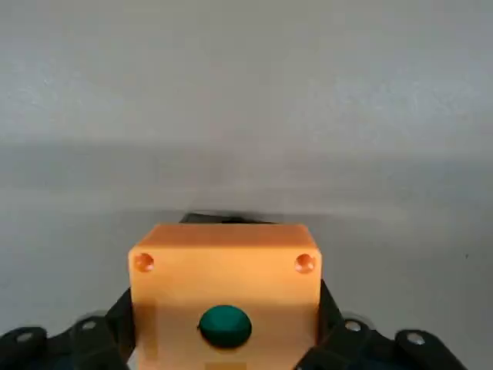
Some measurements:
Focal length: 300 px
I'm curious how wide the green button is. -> The green button: about 2.2 centimeters.
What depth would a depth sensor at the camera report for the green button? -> 12.2 centimeters from the camera.
